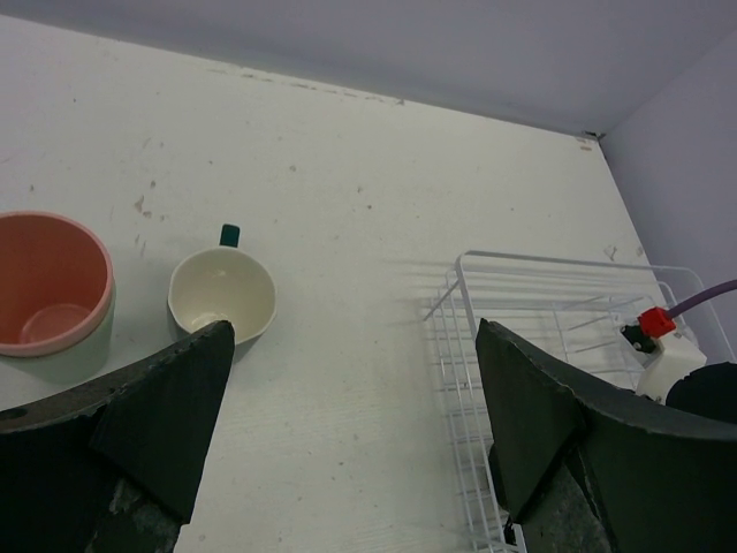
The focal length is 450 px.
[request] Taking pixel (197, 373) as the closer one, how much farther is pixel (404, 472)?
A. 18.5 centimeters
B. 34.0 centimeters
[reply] B
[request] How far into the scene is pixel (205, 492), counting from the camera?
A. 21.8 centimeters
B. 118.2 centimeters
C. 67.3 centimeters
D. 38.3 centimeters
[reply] D
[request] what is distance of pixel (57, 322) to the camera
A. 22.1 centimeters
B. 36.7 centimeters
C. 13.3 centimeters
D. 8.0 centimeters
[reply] B
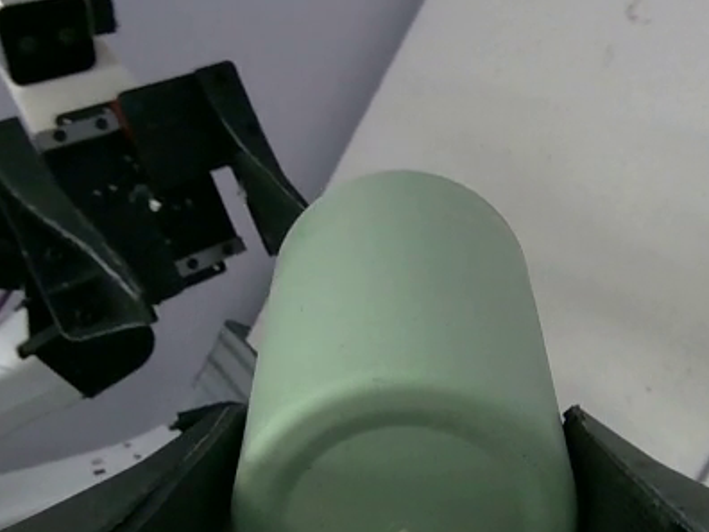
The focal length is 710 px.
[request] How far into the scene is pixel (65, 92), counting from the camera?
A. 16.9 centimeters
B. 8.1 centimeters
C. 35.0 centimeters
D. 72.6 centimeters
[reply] C
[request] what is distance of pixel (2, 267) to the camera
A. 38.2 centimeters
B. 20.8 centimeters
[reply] A
